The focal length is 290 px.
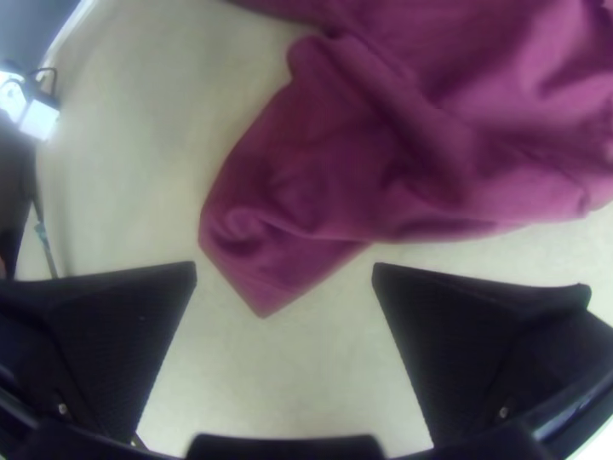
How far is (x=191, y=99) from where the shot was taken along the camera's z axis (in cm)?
19.2

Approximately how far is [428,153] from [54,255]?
1.240 ft

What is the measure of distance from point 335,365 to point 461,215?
0.091 m

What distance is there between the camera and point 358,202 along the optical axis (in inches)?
5.24

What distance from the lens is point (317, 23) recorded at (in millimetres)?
160

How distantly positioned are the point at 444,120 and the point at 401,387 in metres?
0.124

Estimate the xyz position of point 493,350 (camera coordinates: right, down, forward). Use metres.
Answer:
(0.041, 0.027, 0.050)

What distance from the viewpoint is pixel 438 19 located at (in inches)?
4.99

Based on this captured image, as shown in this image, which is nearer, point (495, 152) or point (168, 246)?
point (495, 152)

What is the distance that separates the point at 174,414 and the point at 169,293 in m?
0.145

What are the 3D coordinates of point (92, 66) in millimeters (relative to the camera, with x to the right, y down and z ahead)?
(-310, -229, 288)

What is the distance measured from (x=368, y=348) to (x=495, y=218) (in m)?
0.082

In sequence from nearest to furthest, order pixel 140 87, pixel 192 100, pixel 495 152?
pixel 495 152
pixel 192 100
pixel 140 87

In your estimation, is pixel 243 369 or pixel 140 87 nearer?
pixel 243 369

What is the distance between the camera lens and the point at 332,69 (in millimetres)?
135

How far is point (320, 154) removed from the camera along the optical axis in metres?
0.140

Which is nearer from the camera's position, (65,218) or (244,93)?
(244,93)

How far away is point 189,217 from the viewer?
0.579ft

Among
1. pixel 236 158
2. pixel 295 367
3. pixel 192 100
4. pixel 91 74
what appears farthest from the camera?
pixel 91 74

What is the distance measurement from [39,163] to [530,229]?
57.8 centimetres

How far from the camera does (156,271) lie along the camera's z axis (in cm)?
7.9

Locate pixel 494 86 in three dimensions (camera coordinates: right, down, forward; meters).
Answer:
(0.088, -0.062, 0.102)

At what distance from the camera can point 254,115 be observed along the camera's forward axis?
0.554ft
